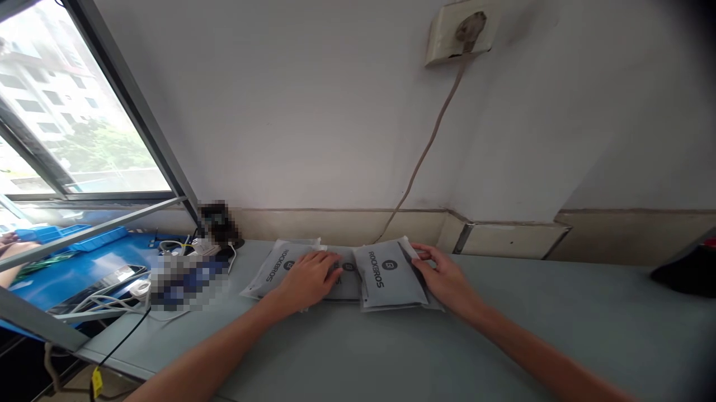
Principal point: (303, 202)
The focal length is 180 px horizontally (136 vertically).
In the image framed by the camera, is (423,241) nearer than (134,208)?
Yes

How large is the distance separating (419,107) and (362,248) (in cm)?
44.1

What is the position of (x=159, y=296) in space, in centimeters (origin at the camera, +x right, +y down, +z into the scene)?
(-35.6, 30.9, 43.9)

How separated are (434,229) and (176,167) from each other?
2.576 ft

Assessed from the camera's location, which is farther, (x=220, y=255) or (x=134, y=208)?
(x=134, y=208)

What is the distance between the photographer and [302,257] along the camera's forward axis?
0.39m

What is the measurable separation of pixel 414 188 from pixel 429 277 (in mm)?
301

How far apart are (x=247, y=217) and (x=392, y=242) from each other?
505mm

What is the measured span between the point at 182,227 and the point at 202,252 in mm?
374

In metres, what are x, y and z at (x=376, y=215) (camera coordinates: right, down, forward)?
(0.212, 0.053, 0.523)

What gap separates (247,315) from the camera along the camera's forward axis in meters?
0.29

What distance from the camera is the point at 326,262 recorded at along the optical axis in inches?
13.98

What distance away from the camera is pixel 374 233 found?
0.55 metres

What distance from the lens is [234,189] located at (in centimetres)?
57.0

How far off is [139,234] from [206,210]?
531 mm

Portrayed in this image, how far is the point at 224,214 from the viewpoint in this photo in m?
0.54

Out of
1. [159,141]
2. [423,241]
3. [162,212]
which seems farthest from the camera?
[162,212]

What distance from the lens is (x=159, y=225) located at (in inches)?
30.31

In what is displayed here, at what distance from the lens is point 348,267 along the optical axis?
419 millimetres

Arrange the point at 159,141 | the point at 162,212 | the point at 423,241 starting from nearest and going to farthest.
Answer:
the point at 159,141
the point at 423,241
the point at 162,212

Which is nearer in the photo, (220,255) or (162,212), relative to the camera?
(220,255)

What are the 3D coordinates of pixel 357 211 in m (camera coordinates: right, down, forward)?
(0.162, 0.040, 0.536)

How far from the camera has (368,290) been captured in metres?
0.33
